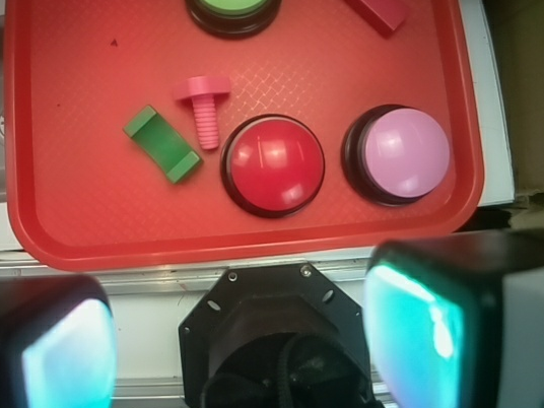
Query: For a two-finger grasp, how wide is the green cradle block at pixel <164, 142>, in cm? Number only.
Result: 3.2
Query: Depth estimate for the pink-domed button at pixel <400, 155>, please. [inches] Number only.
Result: 10.2
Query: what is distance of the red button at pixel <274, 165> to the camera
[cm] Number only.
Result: 26.0
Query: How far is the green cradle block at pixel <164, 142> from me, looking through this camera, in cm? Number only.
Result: 28.6
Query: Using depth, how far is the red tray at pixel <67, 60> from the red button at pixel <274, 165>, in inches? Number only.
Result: 8.6
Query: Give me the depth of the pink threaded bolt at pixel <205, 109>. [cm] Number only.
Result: 27.8
